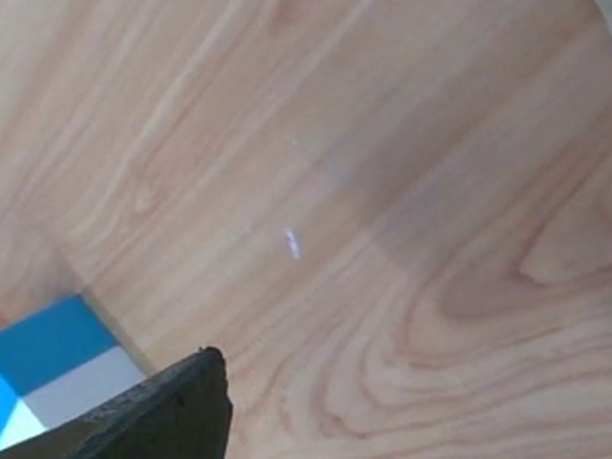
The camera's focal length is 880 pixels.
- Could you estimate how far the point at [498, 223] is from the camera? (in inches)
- The point at [498, 223] has a depth from the camera of 6.4 inches.
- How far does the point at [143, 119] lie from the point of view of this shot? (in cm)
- Looking through the camera, the point at [143, 119] is about 21.8 centimeters away.
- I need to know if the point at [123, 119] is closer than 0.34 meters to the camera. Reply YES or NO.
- YES
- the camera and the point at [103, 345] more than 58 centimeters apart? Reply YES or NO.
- NO
